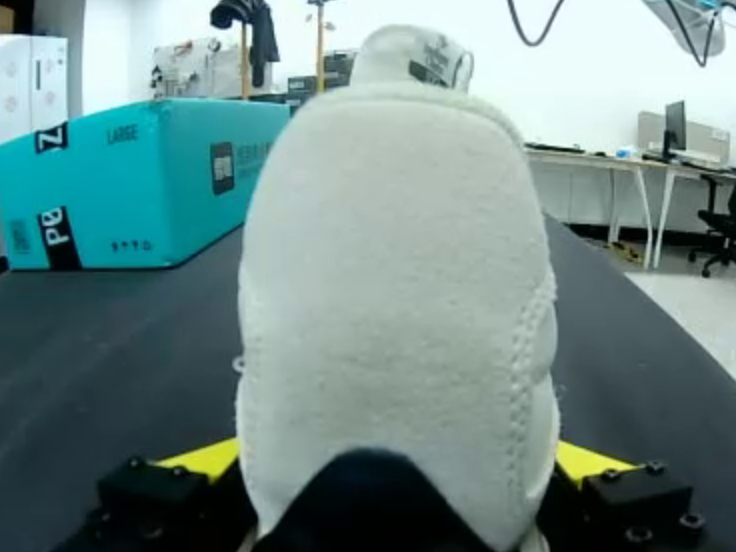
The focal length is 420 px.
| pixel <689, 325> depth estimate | 1.672 meters |
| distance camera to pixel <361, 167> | 0.062 meters |
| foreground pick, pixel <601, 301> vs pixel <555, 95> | pixel <601, 301> |
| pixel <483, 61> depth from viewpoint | 2.734 meters |
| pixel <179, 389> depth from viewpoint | 0.192 meters |
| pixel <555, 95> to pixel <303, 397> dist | 3.314 meters |
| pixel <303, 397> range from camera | 0.063 meters |
